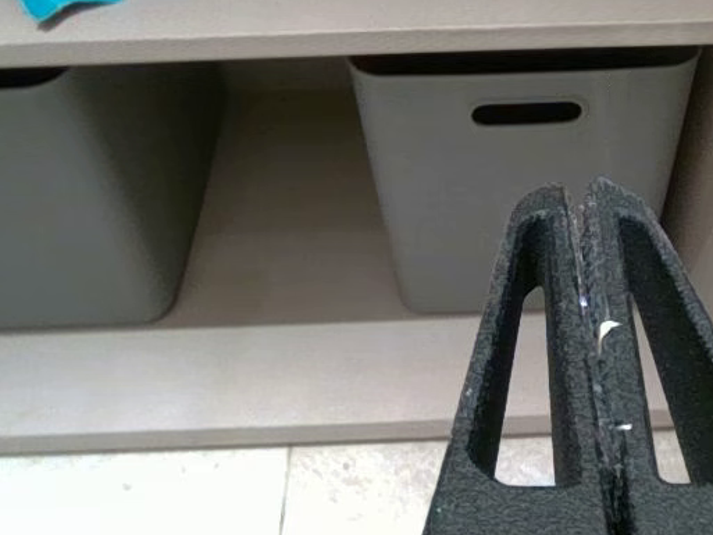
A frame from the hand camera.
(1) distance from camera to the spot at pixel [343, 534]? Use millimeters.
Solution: 763 millimeters
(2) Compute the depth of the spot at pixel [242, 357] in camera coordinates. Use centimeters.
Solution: 84.6 centimeters
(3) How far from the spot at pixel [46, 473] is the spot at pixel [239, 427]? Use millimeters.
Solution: 172 millimeters
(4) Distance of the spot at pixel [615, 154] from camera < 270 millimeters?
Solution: No
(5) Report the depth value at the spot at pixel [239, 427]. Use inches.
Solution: 31.8 inches
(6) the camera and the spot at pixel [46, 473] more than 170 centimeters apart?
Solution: No
